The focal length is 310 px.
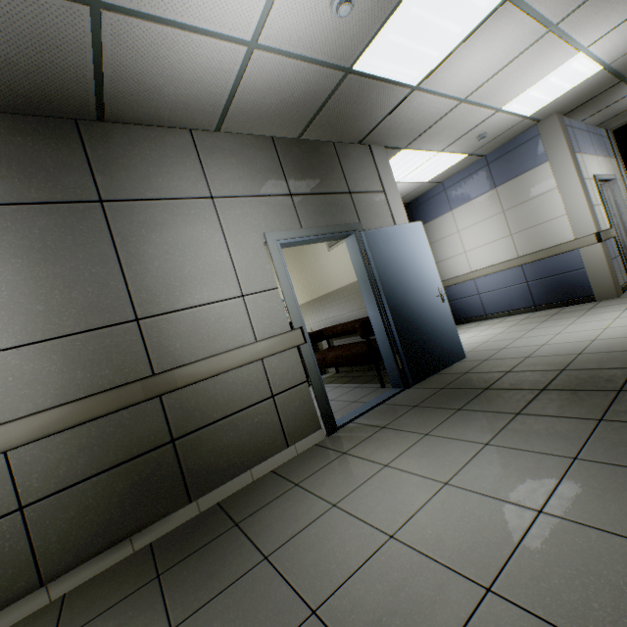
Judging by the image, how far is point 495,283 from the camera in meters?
6.76

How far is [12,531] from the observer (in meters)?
1.93

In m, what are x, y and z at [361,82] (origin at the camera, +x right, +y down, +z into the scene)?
(0.48, -2.31, 3.13)

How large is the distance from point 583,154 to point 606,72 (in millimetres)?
1629

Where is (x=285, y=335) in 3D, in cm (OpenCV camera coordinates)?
(-28, 22, 313)

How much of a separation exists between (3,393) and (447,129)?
229 inches

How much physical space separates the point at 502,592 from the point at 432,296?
3.50 m

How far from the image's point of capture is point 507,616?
3.54 ft

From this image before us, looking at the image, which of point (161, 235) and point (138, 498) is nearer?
point (138, 498)

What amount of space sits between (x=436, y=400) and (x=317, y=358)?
7.82ft

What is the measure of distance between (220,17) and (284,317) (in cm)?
234

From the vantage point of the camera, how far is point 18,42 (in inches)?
73.8

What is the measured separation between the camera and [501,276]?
6.63 m

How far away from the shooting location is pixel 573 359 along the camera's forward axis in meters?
3.19

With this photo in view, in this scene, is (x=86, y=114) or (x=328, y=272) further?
(x=328, y=272)

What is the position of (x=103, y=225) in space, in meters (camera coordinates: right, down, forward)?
(-1.68, -0.70, 2.50)

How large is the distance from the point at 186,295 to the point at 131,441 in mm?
1209

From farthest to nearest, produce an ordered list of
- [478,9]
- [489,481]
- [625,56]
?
[625,56] > [478,9] > [489,481]

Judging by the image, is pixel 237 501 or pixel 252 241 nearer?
pixel 237 501

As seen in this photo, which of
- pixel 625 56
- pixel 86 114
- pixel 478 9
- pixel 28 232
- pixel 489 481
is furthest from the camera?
pixel 625 56

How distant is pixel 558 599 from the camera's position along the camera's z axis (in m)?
1.08

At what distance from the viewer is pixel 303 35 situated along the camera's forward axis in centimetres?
242

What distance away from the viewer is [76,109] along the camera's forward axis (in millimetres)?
2434
